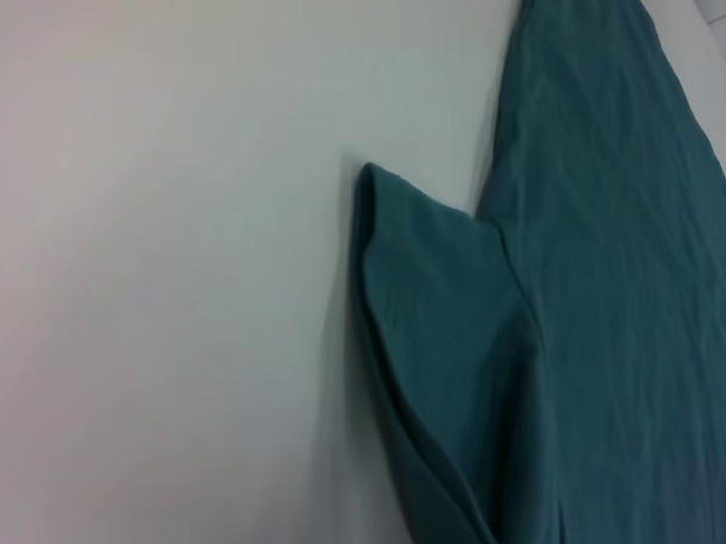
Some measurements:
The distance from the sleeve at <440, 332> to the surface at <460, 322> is 16 mm.
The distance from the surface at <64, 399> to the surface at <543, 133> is 295 mm.
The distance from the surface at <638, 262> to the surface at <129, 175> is 356 mm.
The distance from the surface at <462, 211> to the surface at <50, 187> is 174 mm.
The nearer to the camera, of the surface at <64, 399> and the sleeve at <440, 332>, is the surface at <64, 399>.
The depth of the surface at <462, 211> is 291 mm.
